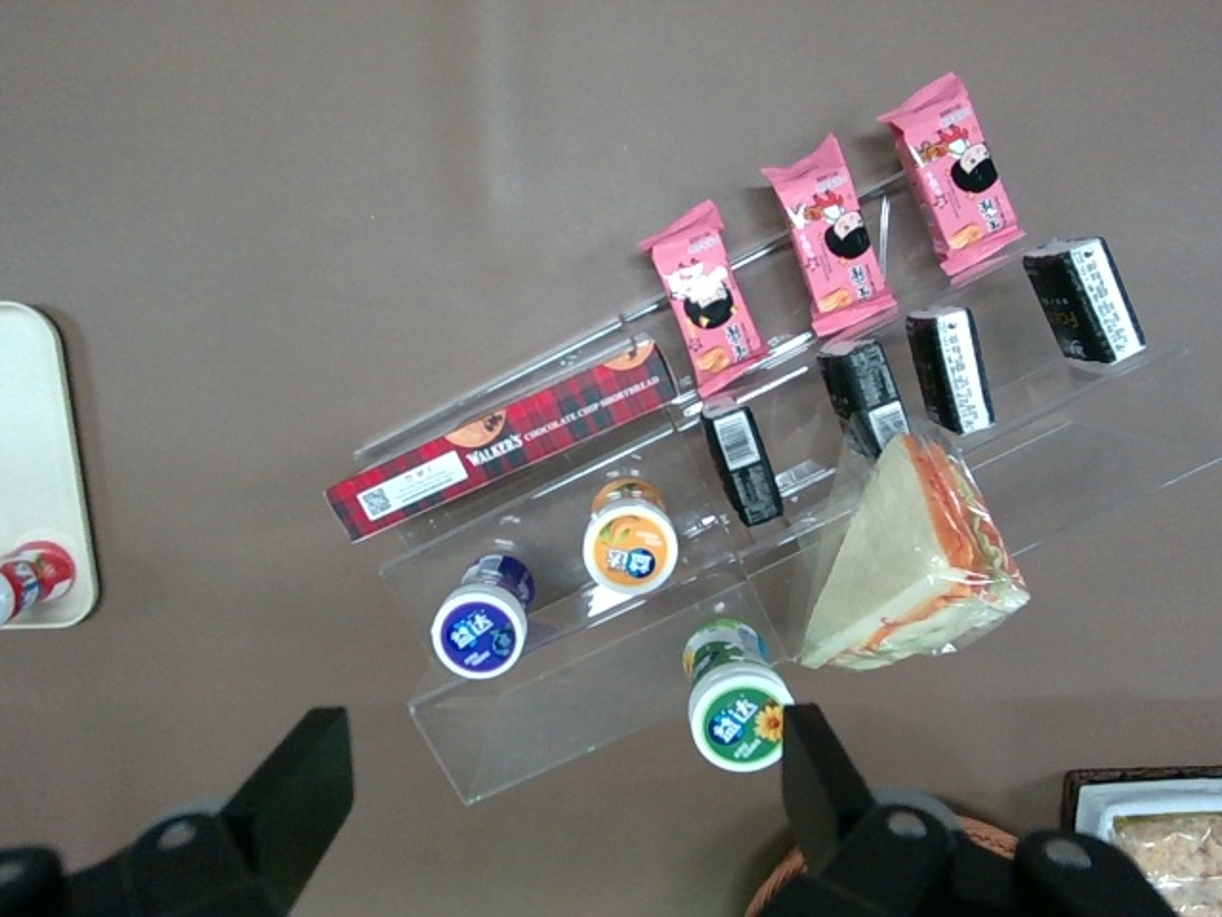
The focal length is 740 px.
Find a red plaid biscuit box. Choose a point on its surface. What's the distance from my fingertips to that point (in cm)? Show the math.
Where the fingertips would meet: at (573, 712), depth ≈ 15.5 cm
Red plaid biscuit box: at (613, 392), depth ≈ 46.8 cm
Ahead = object depth - fingertip depth = 46.8 - 15.5 = 31.3 cm
Right of the fingertips ≈ 0.6 cm
Down from the fingertips ≈ -9.6 cm
Total distance = √(ahead² + right² + down²) = √(31.3² + 0.6² + (-9.6)²) = 32.7 cm
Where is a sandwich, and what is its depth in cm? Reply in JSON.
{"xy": [927, 574], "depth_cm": 34.4}
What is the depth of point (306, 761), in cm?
11.8
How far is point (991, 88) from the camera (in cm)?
54.0
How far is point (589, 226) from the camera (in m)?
0.561
